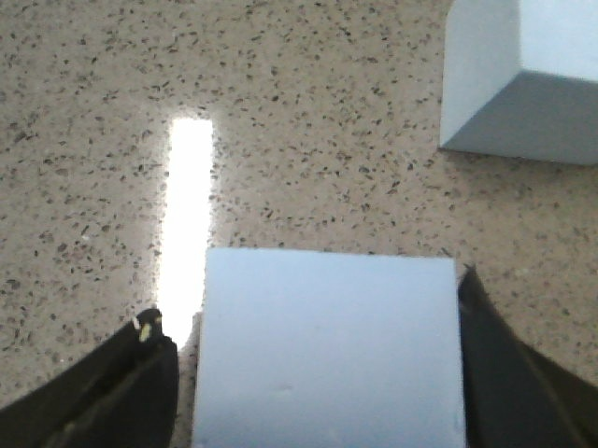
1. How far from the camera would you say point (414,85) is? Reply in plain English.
Close to 18.3 centimetres.
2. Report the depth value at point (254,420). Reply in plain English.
That's 9.7 centimetres.
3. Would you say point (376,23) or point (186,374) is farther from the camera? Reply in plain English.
Point (376,23) is the more distant one.
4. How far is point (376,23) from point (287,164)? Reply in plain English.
7.0 centimetres
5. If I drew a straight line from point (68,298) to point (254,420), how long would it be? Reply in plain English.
About 9.1 centimetres, straight-line.
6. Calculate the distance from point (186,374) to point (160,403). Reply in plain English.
It comes to 5.0 centimetres.
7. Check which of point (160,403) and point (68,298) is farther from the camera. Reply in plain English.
It would be point (68,298).
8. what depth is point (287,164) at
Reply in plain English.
Around 17.2 centimetres.
